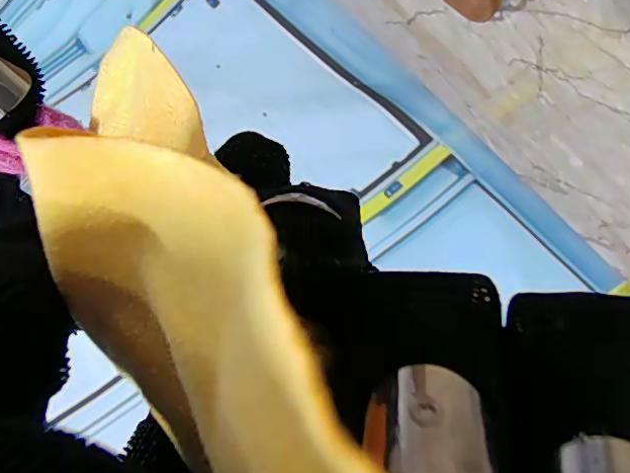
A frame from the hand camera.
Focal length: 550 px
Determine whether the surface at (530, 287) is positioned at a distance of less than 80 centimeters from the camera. Yes
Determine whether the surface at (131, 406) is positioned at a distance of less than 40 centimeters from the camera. No
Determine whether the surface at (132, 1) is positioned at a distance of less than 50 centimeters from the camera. No
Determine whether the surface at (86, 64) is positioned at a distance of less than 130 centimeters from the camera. Yes
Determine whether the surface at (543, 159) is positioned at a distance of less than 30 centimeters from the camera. No
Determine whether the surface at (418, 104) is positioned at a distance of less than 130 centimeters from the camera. Yes
